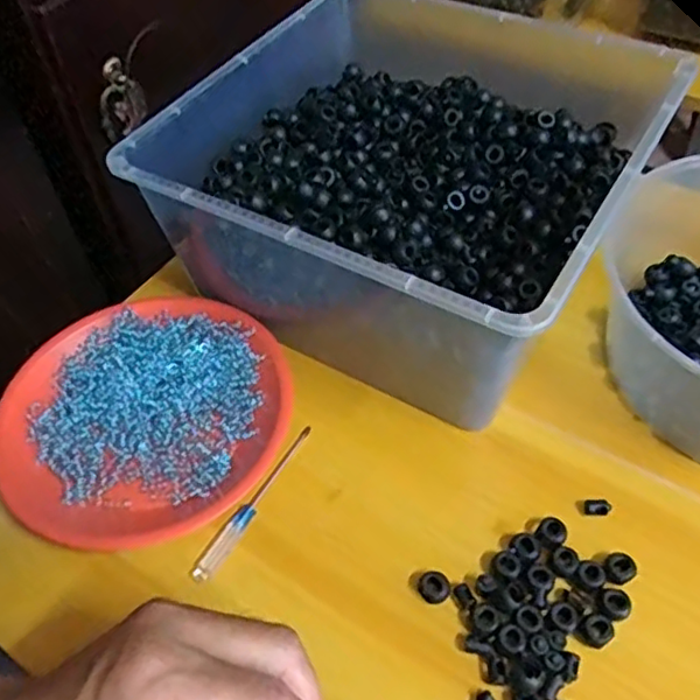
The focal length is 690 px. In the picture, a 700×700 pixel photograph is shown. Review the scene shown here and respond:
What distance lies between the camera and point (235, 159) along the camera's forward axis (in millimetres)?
509

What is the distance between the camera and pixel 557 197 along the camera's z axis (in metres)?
0.492

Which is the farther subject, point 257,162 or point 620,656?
point 257,162

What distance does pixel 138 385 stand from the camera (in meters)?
0.478

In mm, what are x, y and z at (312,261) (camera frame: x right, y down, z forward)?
(-24, -57, 442)

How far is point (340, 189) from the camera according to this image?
0.489 m

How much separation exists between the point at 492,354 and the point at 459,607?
145 millimetres

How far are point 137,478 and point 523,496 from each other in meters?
0.250

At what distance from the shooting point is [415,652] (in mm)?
384

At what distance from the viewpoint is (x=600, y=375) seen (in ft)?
1.604

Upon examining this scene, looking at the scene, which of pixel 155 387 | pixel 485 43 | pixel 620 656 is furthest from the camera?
pixel 485 43

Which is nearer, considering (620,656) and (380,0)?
(620,656)

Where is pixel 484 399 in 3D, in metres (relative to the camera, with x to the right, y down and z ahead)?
(0.083, 0.031, 0.429)

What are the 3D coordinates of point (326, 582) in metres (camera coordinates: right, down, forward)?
(-0.014, 0.138, 0.410)

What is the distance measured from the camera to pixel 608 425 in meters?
0.465

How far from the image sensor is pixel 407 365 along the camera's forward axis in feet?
1.446

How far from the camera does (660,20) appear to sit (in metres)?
0.738

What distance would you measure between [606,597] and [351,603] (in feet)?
0.466

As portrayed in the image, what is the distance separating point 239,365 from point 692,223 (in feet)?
1.203

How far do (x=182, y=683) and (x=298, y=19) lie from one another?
49.2cm

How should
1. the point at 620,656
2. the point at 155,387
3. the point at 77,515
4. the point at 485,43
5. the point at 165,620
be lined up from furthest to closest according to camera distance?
the point at 485,43
the point at 155,387
the point at 77,515
the point at 620,656
the point at 165,620

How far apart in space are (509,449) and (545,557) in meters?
0.076
